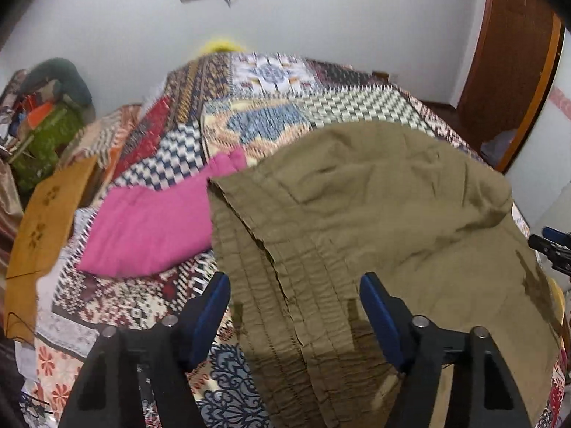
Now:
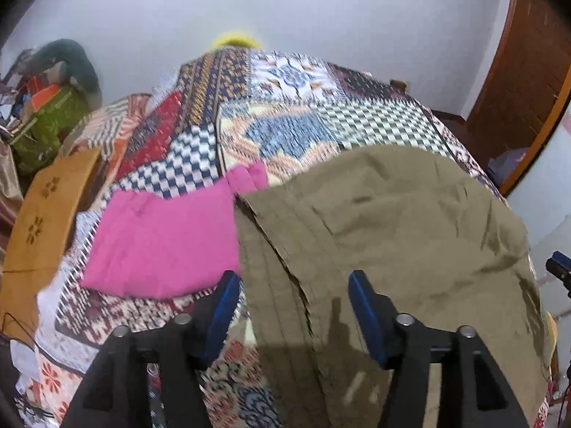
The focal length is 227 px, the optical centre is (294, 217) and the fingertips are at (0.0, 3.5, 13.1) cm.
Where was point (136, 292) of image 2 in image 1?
[127, 271]
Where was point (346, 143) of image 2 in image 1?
[319, 123]
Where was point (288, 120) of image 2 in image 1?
[265, 110]
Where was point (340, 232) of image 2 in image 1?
[306, 201]
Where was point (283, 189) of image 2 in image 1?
[252, 169]
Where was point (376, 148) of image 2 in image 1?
[344, 125]
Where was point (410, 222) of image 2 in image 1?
[381, 186]
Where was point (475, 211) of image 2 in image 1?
[450, 171]
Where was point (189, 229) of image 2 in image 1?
[175, 211]
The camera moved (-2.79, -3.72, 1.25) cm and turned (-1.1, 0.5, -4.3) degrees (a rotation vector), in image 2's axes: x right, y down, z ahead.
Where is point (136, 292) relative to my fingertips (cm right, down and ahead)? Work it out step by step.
Match in image 1: (127, 271)
Lens distortion: too large to triangulate
Depth ≈ 19.1 cm
Right of the camera ≈ -17.1 cm
Down from the camera ≈ 8.1 cm
From the fingertips = (right, down, depth) − fingertips = (-17.1, 8.1, 19.1) − (0.0, 3.5, 13.1) = (-17.1, 4.6, 6.0) cm
Would the fingertips close on that exact spot? no
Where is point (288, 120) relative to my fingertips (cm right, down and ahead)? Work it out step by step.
Match in image 1: (265, 110)
Lens distortion: too large to triangulate
Depth ≈ 32.1 cm
Right of the camera ≈ -0.9 cm
Down from the camera ≈ -14.7 cm
From the fingertips = (right, down, depth) − fingertips = (-0.9, -14.7, 32.1) − (0.0, 3.5, 13.1) = (-0.9, -18.2, 19.0) cm
Would the fingertips close on that exact spot? no
